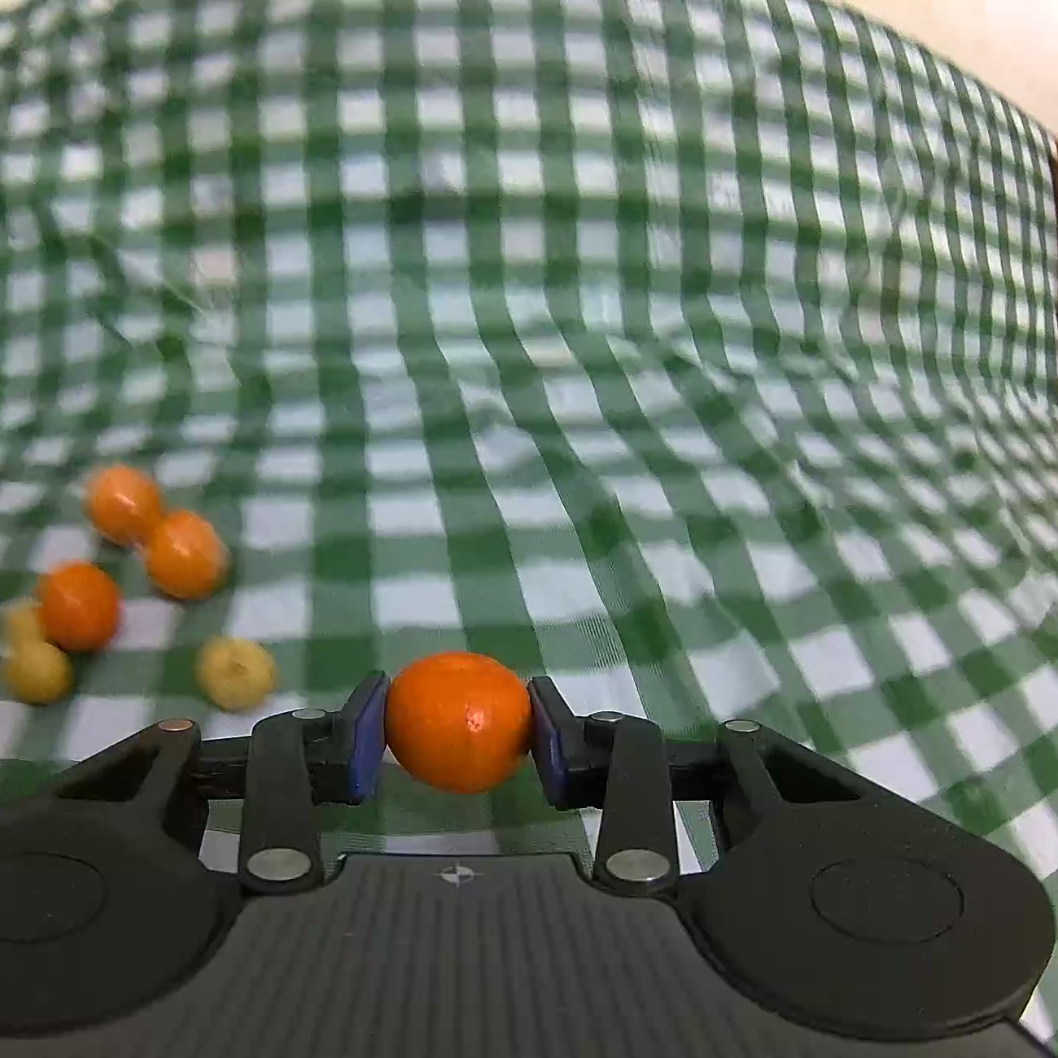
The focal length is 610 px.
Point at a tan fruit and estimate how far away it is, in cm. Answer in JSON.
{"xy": [24, 626], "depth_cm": 20.6}
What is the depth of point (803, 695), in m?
0.20
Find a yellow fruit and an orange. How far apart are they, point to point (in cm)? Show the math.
Yellow fruit: pixel (231, 670), depth ≈ 18.9 cm
Orange: pixel (457, 714), depth ≈ 11.9 cm
Offset across the image ≈ 7.6 cm
Depth offset = 18.9 - 11.9 = 7.0 cm
Total distance = √(offset across the image² + depth offset²) = √(7.6² + 7.0²) = 10.3 cm
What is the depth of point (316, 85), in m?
0.36
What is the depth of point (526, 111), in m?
0.39
